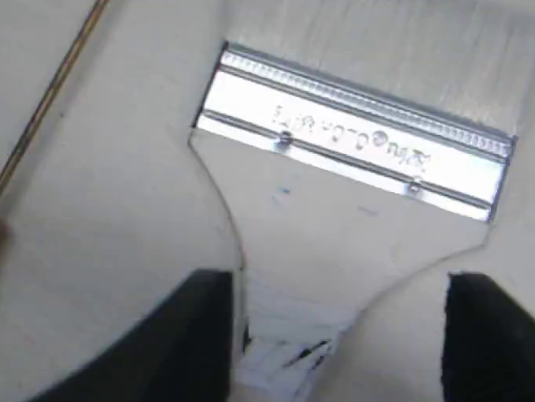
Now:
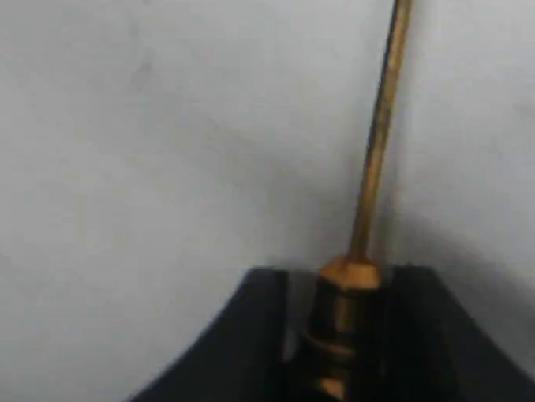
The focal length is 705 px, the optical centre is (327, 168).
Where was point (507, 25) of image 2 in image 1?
[12, 104]
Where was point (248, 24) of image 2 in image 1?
out of view
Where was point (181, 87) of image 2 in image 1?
out of view
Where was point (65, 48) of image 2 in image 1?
out of view
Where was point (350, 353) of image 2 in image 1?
moved
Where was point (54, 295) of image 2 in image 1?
out of view
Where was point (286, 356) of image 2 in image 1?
on the gripper
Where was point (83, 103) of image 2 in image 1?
out of view
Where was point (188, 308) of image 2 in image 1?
out of view
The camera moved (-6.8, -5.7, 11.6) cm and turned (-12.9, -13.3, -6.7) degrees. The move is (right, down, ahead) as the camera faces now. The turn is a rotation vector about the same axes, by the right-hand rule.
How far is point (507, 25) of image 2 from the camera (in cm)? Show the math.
Same point in image 1: (12, 104)
Lens distortion: small
Corrected for the turn = (12, 104) rotated by (12.9, 13.3, 6.7) degrees = (201, -79)
Shift in x = 201 - 507 = -306 px
Pixels from centre = 201 - 327 = -126 px
Depth = (focal length × move right - pixels from centre × move ahead) / shift = (705 × (-6.8) - (-126) × 11.6) / (-306) = (-4794 - (-1461.6)) / (-306) = -3332.4 / (-306) = 10.9 cm
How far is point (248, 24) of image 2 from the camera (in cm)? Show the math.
Same point in image 1: out of view, so can't triangulate
Depth by eye ≈ 11.8 cm
